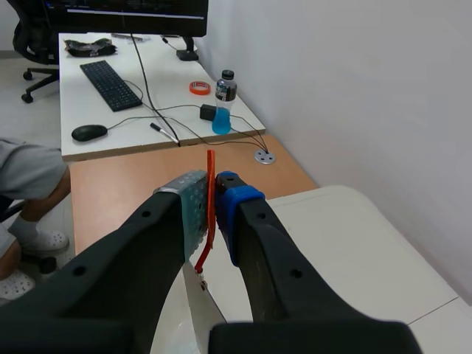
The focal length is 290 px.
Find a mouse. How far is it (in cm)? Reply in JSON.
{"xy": [84, 133], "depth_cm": 90.5}
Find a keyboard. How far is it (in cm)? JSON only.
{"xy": [119, 96], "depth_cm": 111.5}
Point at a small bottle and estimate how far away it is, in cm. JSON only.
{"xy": [226, 88], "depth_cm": 93.3}
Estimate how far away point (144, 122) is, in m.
1.037
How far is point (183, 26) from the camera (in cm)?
123.8
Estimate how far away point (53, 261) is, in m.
1.349
